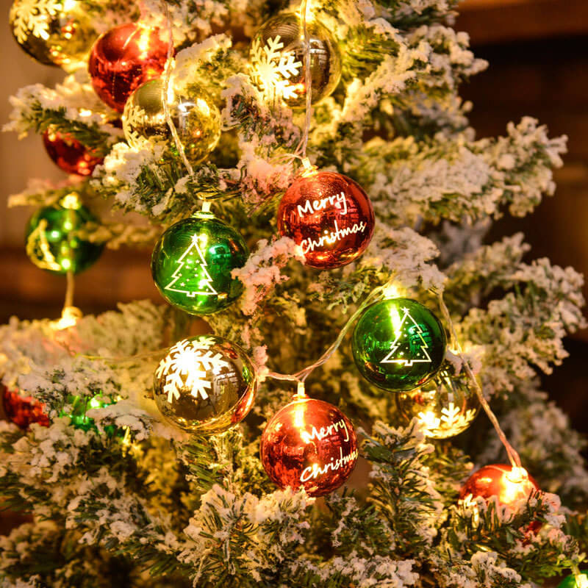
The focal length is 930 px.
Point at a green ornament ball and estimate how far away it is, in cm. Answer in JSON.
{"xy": [199, 264], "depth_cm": 54.9}
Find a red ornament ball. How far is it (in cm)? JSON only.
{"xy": [309, 447], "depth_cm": 55.4}
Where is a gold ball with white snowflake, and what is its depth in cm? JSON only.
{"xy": [205, 384], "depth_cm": 54.1}
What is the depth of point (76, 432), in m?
0.613
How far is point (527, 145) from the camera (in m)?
0.700
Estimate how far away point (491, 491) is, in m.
0.610
